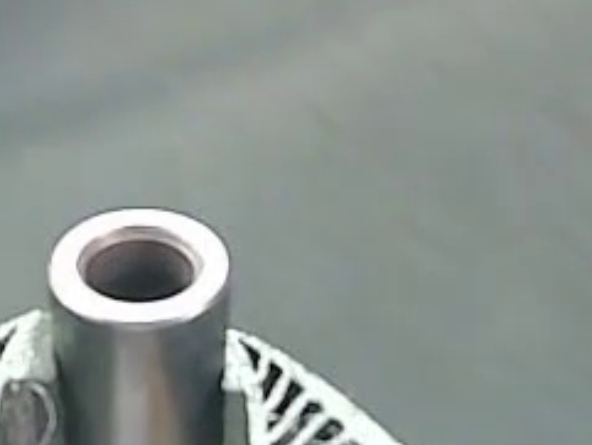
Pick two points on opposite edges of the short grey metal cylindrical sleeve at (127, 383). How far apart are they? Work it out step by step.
Real span ≈ 1.7 cm
Edges: (60, 383), (222, 383)
Span in the image = 222 − 60 = 162 px
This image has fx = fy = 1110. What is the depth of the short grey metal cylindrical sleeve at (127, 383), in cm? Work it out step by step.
Depth = focal length × real span ÷ span in the image = 1110 × 1.7 ÷ 162 = 11.6 cm
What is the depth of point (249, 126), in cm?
36.1
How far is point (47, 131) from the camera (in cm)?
34.7
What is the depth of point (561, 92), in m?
0.391
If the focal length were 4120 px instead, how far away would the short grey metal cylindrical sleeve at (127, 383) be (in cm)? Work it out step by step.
Depth = focal length × real span ÷ span in the image = 4120 × 1.7 ÷ 162 = 43.2 cm
